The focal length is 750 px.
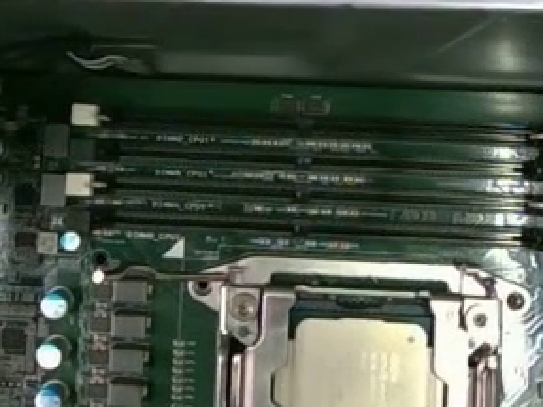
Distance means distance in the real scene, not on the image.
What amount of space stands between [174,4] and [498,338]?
17.7 centimetres

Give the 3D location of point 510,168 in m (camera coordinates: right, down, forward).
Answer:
(0.070, -0.011, 0.232)

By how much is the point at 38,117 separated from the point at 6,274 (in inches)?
1.95

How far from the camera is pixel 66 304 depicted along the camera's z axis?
22.4 centimetres

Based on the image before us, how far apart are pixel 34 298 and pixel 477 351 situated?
133 mm

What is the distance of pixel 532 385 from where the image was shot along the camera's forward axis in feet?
0.781

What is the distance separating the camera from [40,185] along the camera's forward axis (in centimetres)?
22.8

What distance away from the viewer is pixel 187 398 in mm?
233

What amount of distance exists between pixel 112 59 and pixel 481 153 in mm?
113

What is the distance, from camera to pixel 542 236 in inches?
9.05

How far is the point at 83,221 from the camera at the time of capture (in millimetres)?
210

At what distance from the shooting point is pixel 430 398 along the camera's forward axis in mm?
230

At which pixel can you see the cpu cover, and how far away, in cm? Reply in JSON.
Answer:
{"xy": [477, 389], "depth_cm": 23.1}

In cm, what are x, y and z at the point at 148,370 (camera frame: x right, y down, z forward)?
(-3.8, 5.0, 23.2)

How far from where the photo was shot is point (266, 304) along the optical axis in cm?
22.5

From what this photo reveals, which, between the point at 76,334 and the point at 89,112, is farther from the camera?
the point at 76,334

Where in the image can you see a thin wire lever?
(140, 272)

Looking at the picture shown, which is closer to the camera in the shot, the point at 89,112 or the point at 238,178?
the point at 89,112
